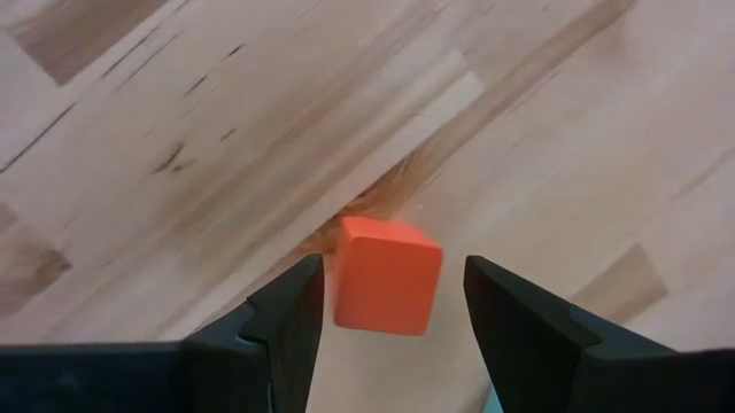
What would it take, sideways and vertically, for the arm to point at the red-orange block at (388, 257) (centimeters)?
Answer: left 0.5 centimetres; up 0.5 centimetres
